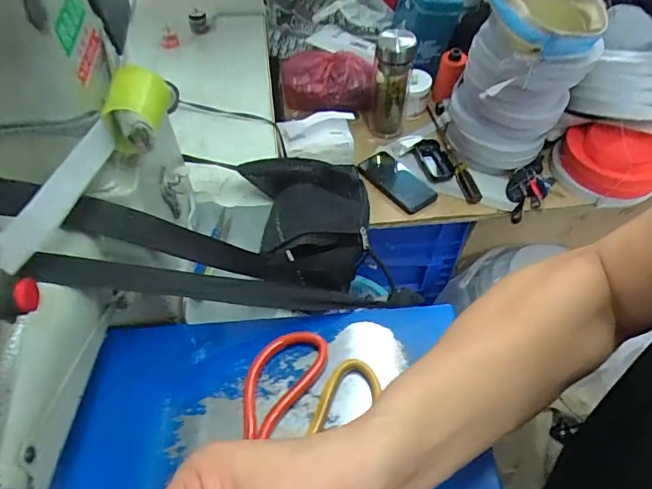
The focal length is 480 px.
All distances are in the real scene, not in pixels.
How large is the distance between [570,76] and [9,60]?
0.858m

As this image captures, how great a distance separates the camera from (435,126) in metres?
1.099

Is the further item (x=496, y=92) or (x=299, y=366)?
(x=496, y=92)

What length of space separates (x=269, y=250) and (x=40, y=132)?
201 mm

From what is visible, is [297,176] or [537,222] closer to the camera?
[297,176]

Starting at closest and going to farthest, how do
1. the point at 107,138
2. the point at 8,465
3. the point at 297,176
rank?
the point at 8,465, the point at 107,138, the point at 297,176

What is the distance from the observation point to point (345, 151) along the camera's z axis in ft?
3.155

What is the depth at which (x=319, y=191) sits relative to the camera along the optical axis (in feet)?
1.796

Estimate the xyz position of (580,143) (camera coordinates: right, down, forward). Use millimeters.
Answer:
(485, -193, 921)

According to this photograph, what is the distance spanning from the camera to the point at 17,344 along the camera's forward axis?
0.282 meters

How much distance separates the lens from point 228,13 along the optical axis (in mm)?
1024

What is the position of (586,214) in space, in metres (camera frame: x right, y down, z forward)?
(0.578, -0.066, 1.070)

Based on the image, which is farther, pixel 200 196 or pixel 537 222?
pixel 537 222

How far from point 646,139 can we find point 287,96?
2.320 ft

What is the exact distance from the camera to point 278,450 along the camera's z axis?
0.786 ft

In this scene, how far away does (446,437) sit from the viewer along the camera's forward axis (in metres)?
0.265

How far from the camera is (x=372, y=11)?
135.4 centimetres

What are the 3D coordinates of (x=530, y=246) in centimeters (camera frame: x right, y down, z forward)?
(47.1, 0.4, 111.3)

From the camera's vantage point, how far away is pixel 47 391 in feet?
0.955

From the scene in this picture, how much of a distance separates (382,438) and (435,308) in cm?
21.4

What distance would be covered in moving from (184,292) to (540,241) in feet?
3.153

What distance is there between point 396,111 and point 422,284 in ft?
1.356

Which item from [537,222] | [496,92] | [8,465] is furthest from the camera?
[537,222]
